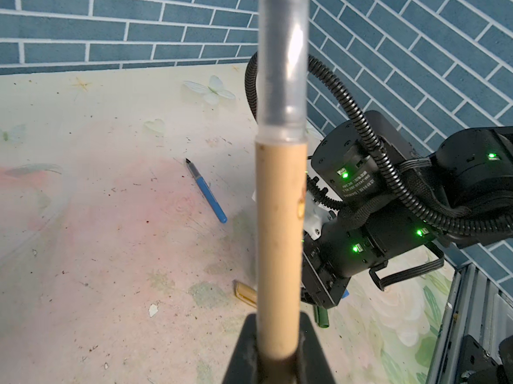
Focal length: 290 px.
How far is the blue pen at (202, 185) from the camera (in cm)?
46.9
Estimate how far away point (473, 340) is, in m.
0.51
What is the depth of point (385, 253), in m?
0.25
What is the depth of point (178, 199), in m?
0.43
